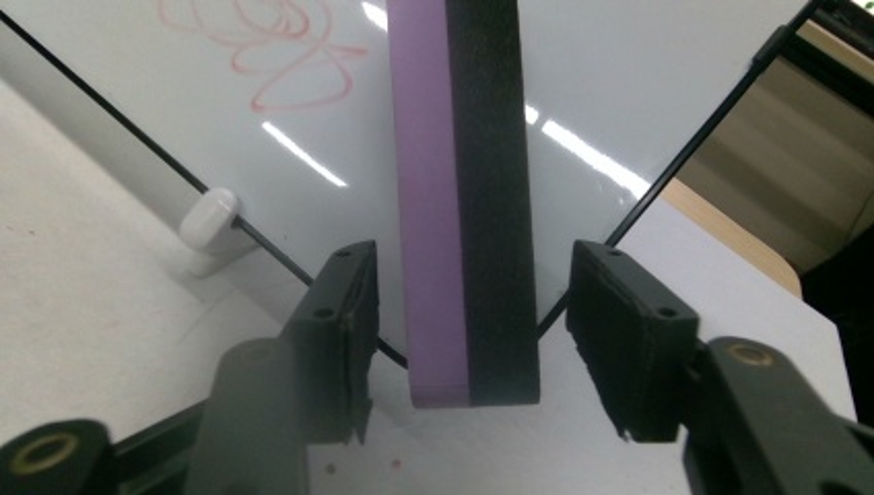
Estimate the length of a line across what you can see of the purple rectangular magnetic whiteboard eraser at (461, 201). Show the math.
True size ≈ 2.7 cm
Edges: (400, 205), (528, 198)
Apparent size = √((528 − 400)² + (205 − 198)²) = 128 px
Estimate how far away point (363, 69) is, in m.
0.146
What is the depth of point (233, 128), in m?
0.152
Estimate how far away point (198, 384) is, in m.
0.141
